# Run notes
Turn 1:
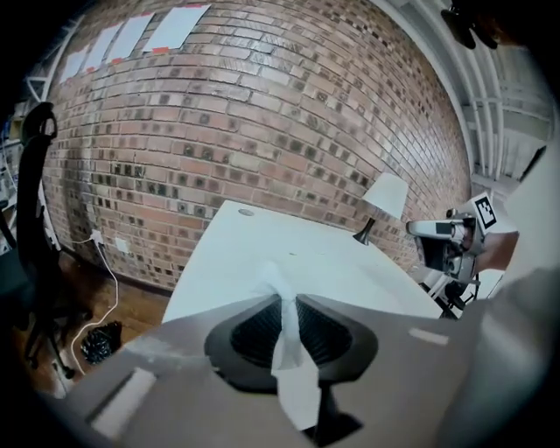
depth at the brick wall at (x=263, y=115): 16 inches
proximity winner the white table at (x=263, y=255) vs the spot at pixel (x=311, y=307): the spot at pixel (x=311, y=307)
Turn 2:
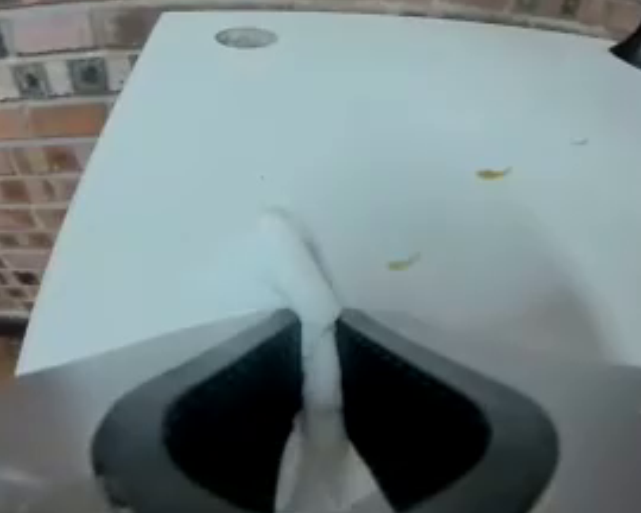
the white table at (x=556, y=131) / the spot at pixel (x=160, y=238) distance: 11 inches
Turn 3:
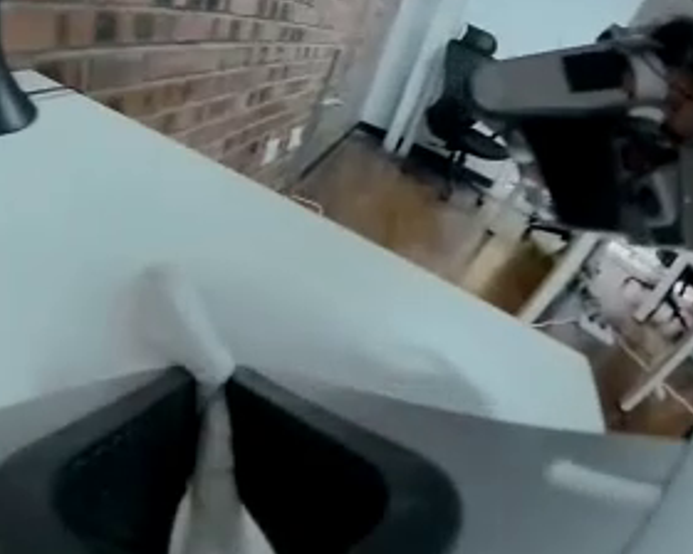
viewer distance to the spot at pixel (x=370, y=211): 80 inches
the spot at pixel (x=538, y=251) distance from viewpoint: 106 inches
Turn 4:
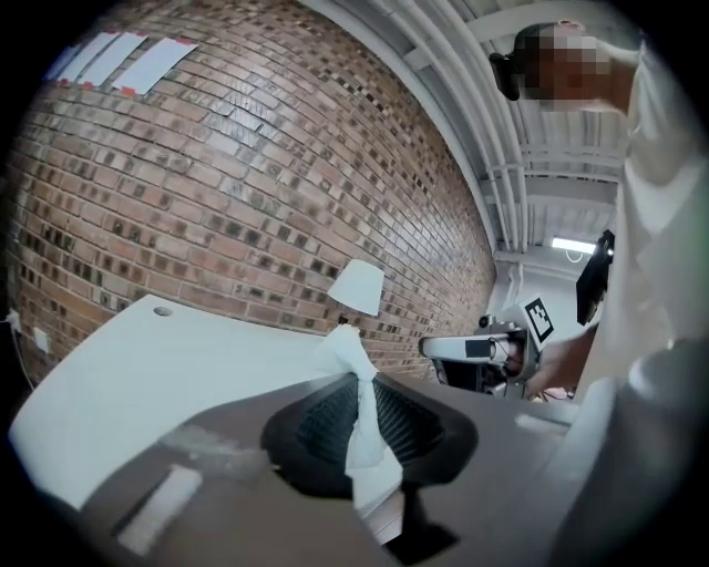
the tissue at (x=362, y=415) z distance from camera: 4 inches
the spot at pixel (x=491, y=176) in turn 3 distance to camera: 122 inches
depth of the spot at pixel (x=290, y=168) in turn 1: 21 inches
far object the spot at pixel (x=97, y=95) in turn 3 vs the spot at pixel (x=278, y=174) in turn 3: the spot at pixel (x=278, y=174) in turn 3
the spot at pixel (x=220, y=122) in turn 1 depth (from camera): 15 inches
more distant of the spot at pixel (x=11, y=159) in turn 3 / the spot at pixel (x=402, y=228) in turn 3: the spot at pixel (x=402, y=228) in turn 3
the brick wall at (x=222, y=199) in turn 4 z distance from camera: 16 inches
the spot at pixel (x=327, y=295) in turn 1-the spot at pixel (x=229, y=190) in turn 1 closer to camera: the spot at pixel (x=327, y=295) in turn 1
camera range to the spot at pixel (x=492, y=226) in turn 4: 82 inches
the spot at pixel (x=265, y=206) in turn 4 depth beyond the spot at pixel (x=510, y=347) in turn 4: 14 inches
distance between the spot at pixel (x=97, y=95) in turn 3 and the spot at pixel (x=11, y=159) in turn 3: 12 inches
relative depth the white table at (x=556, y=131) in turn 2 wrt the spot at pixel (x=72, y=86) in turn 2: -5 inches
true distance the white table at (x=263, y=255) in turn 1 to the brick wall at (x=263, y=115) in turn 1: 20 inches
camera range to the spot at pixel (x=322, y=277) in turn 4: 27 inches
